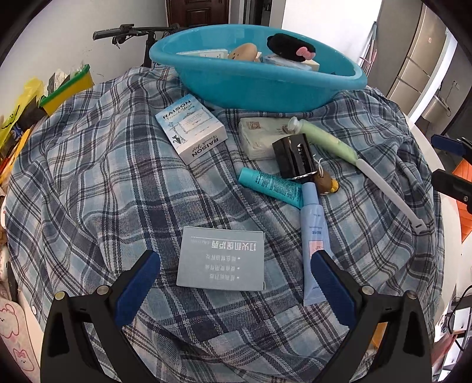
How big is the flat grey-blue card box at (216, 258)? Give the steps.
Real size: about 6.3 cm
Endpoints: (179, 256), (264, 262)
Apparent size = sqrt((264 - 179)^2 + (262 - 256)^2) = 85 px
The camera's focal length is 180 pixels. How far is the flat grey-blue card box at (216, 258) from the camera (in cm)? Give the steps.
Distance = focal length * real size / apparent size = 180 * 6.3 / 85 = 13.3 cm
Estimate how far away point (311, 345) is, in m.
0.109
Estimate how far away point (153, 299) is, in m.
0.104
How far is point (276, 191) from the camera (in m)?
0.167
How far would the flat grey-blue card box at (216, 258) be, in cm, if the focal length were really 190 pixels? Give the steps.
Distance = focal length * real size / apparent size = 190 * 6.3 / 85 = 14.1 cm
